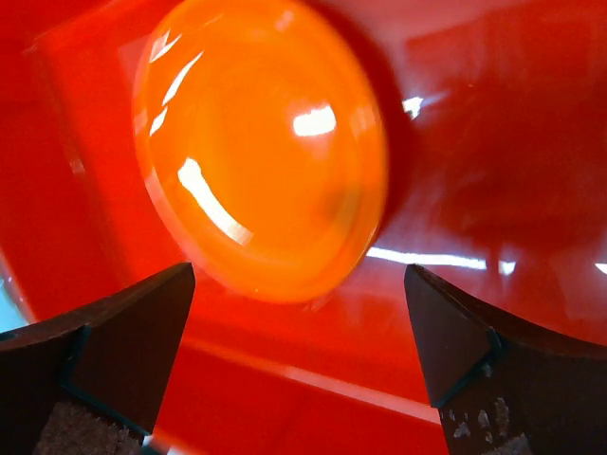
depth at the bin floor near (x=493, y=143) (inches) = 5.8
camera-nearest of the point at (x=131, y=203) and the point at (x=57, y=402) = point at (x=57, y=402)
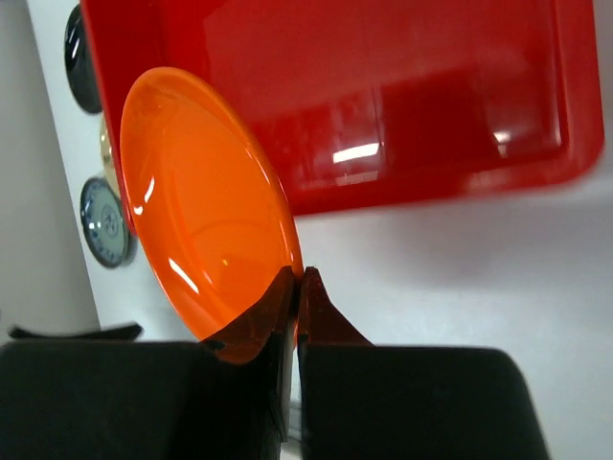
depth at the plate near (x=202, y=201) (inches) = 7.4
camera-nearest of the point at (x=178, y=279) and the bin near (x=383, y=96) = point at (x=178, y=279)
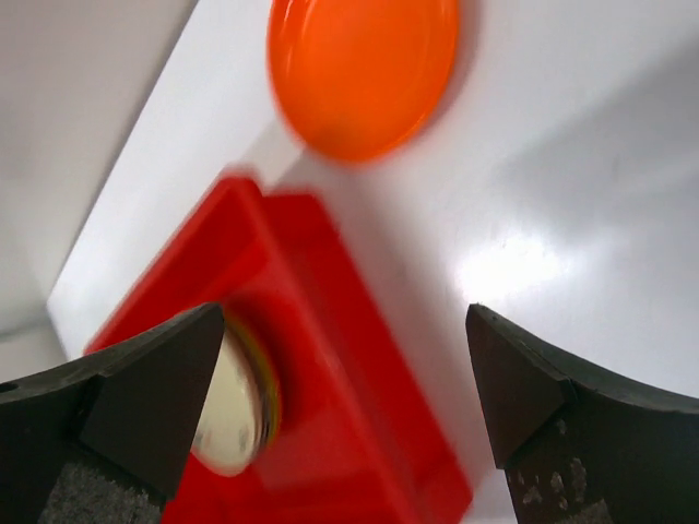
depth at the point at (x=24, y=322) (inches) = 34.0
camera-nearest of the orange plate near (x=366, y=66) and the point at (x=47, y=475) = point at (x=47, y=475)
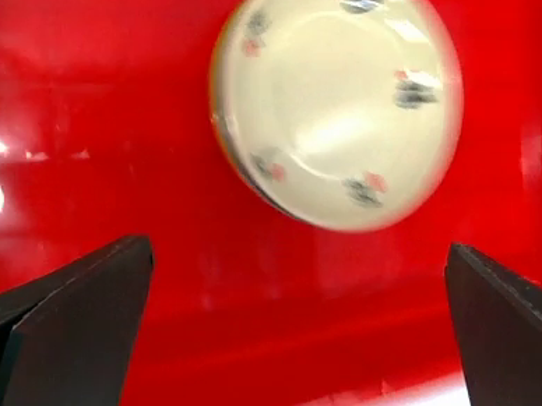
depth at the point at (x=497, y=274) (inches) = 4.4
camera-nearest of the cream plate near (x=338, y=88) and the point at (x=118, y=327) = point at (x=118, y=327)
